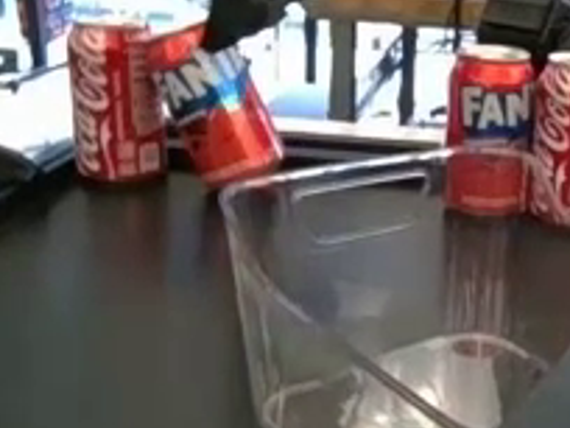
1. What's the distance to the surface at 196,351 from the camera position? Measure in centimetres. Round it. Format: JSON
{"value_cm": 51}
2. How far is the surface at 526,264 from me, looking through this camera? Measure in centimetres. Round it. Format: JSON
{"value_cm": 60}
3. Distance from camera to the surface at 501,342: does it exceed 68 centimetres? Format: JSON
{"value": false}
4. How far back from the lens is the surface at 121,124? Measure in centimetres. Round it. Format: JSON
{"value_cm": 75}
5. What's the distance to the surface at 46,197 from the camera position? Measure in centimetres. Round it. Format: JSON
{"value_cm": 75}
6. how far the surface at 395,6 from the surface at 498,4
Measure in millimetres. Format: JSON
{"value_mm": 1366}
